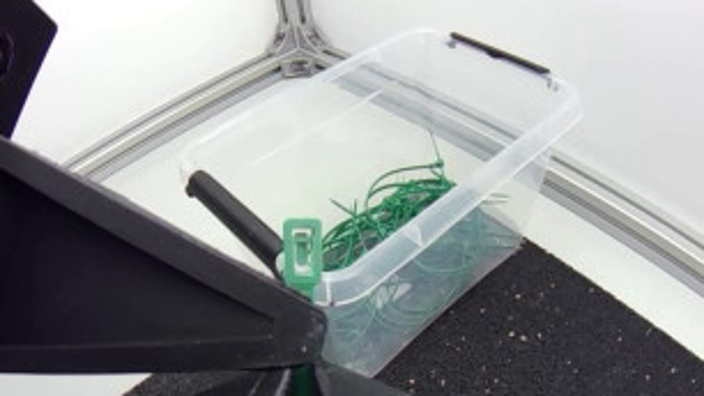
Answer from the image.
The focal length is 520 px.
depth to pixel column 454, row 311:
46.1 cm
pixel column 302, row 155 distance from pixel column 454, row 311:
19.6 cm
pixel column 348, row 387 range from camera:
8.1 cm
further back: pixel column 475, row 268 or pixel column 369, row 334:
Pixel column 475, row 268
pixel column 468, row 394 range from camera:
39.9 cm
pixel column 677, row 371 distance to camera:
38.4 cm
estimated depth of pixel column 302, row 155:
45.8 cm
